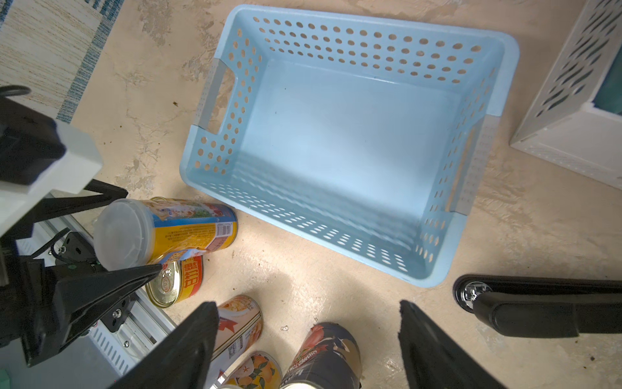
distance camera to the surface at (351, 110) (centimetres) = 29.8
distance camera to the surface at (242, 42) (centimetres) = 28.6
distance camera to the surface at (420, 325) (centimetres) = 8.0
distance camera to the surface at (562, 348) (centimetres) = 21.9
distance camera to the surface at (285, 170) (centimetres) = 31.7
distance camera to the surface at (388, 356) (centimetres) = 26.2
